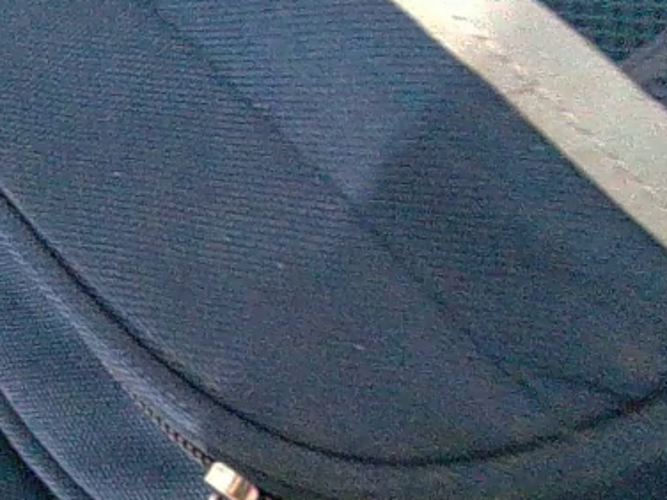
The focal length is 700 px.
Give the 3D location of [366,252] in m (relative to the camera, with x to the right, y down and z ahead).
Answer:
(0.005, 0.001, 0.102)

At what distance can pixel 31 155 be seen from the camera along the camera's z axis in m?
0.118

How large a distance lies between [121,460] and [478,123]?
8.2 centimetres

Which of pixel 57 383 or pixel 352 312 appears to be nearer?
pixel 352 312

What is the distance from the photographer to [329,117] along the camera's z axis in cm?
10.5

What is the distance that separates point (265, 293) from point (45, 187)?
0.045m

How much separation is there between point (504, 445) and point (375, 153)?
4.4cm

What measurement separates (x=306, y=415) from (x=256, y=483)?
12 millimetres

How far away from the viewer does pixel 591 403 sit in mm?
94

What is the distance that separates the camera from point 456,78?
0.334ft

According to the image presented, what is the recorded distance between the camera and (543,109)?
0.328 ft

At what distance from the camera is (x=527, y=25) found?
0.102 m

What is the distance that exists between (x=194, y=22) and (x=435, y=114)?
0.042 metres

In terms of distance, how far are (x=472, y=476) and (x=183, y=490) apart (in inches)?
1.97

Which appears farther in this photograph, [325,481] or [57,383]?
[57,383]

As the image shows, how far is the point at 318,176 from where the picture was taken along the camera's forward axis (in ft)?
0.344

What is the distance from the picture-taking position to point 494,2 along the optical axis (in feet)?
0.340

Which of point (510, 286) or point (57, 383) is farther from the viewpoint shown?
point (57, 383)

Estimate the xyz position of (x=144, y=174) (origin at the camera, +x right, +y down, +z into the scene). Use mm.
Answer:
(-31, -12, 112)

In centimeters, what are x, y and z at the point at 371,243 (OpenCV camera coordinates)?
(0.5, -0.1, 10.2)

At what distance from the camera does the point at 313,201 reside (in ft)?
0.342
